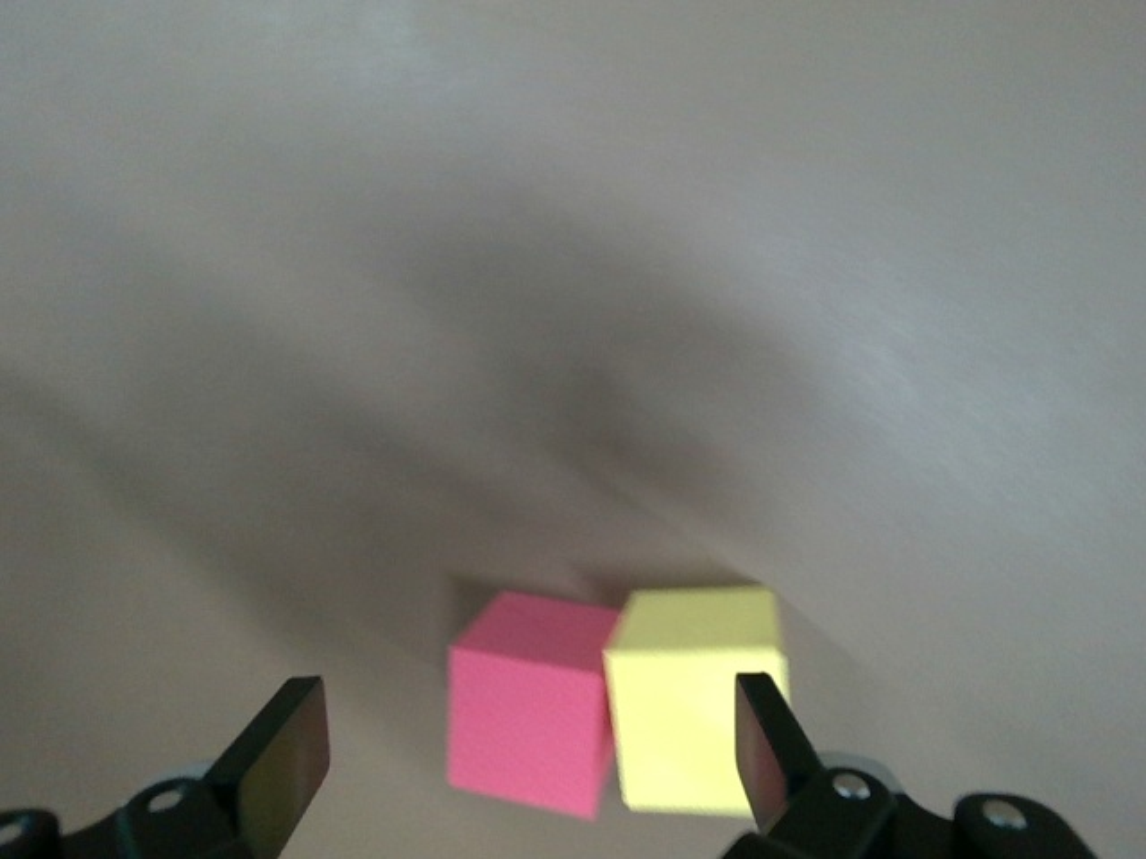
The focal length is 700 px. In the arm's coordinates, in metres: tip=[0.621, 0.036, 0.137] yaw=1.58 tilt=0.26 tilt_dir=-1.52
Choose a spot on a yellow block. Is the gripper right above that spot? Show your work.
Yellow block: at (677, 652)
Where the gripper would land: (635, 527)
Gap right in the picture ≈ 0.025 m
Gap up in the picture ≈ -0.028 m
Picture right, in the arm's axes = (cos(yaw), sin(yaw)) = (cos(1.58), sin(1.58)) = (-0.009, 1.000)
Picture up, in the arm's axes = (-sin(yaw), cos(yaw)) = (-1.000, -0.009)
Move = gap right × picture right + gap up × picture up = 0.025 × (-0.009, 1.000) + (-0.028) × (-1.000, -0.009) = (0.028, 0.025) m
Target = tip + move = (0.621, 0.036) + (0.028, 0.025) = (0.649, 0.061) m
Length of the move = √(0.028² + 0.025²) = 0.038 m
Lined up (within 0.02 m)? 0.038 ≥ 0.02, so no
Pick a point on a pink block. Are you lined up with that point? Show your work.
Pink block: at (530, 732)
Where the gripper would land: (635, 527)
Gap right in the picture ≈ -0.031 m
Gap up in the picture ≈ -0.067 m
Picture right, in the arm's axes = (cos(yaw), sin(yaw)) = (cos(1.58), sin(1.58)) = (-0.009, 1.000)
Picture up, in the arm's axes = (-sin(yaw), cos(yaw)) = (-1.000, -0.009)
Move = gap right × picture right + gap up × picture up = -0.031 × (-0.009, 1.000) + (-0.067) × (-1.000, -0.009) = (0.067, -0.030) m
Target = tip + move = (0.621, 0.036) + (0.067, -0.030) = (0.688, 0.006) m
Length of the move = √(0.067² + (-0.030)²) = 0.073 m
Lined up (within 0.02 m)? 0.073 ≥ 0.02, so no
